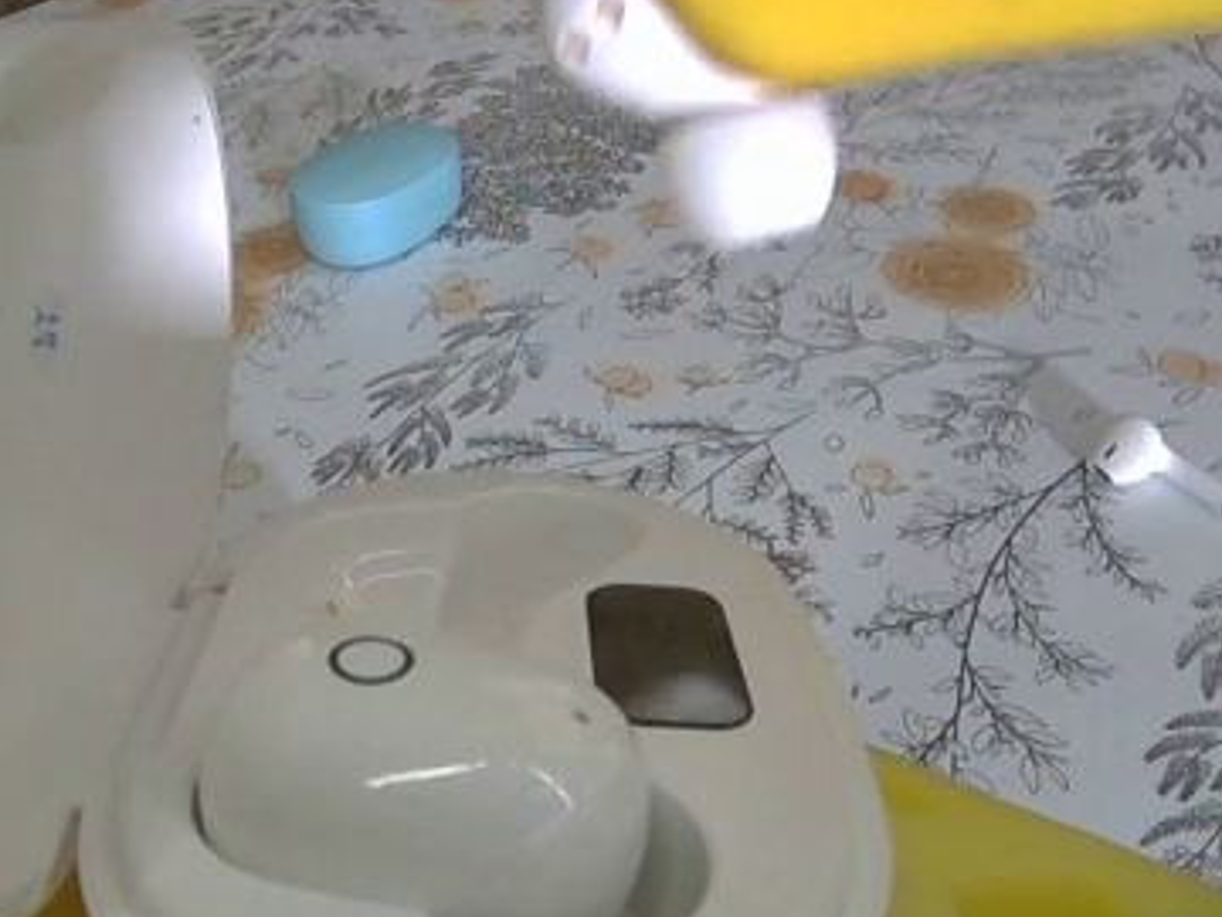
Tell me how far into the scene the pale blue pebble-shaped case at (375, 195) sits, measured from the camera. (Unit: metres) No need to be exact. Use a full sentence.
Looking through the camera, the pale blue pebble-shaped case at (375, 195) is about 0.39 metres away.
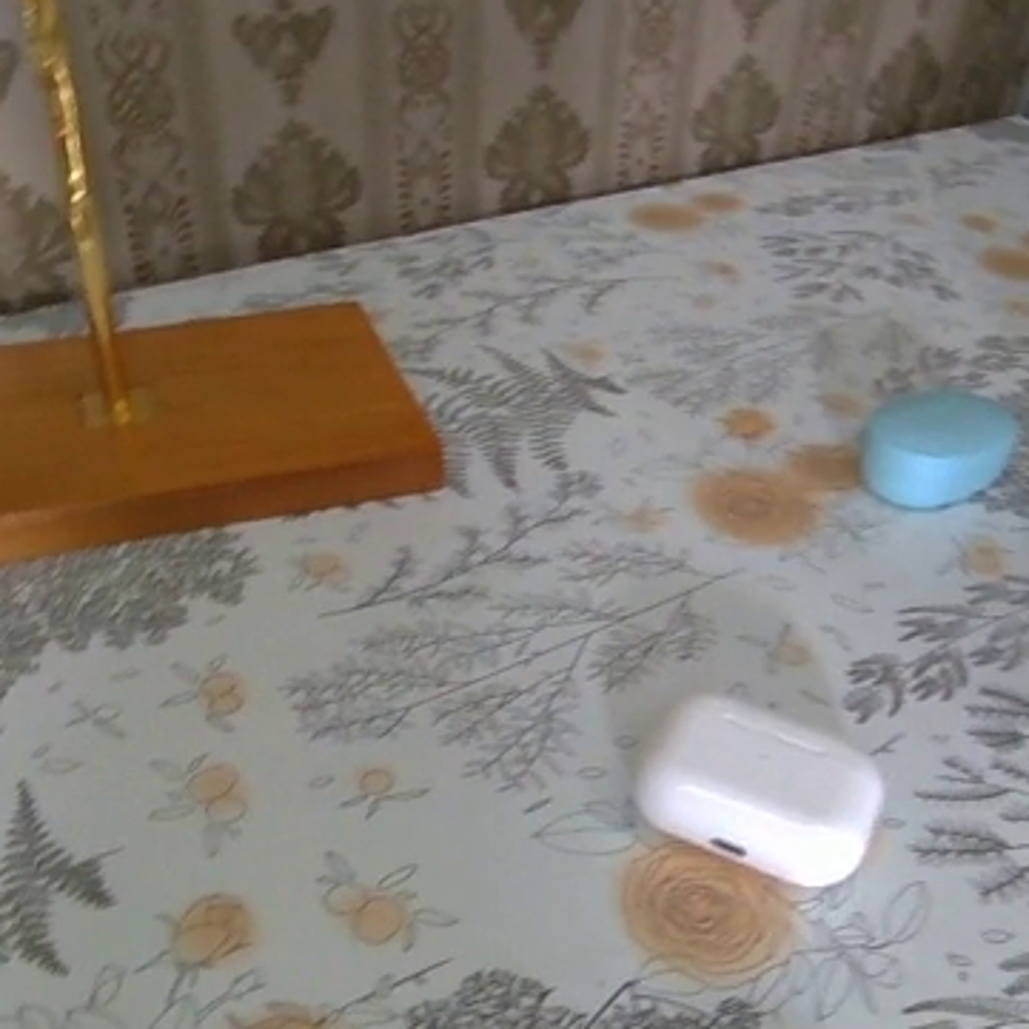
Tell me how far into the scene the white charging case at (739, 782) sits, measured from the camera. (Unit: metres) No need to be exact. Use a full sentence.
Looking through the camera, the white charging case at (739, 782) is about 0.27 metres away.
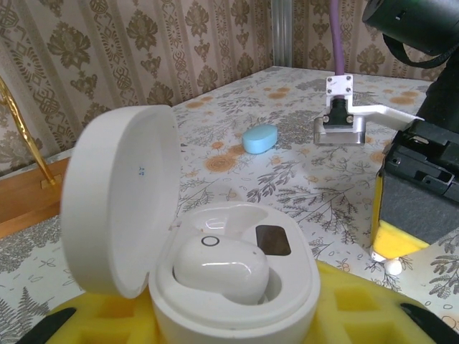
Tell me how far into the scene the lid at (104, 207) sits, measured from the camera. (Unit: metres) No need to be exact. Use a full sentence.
Looking through the camera, the lid at (104, 207) is about 0.05 metres away.
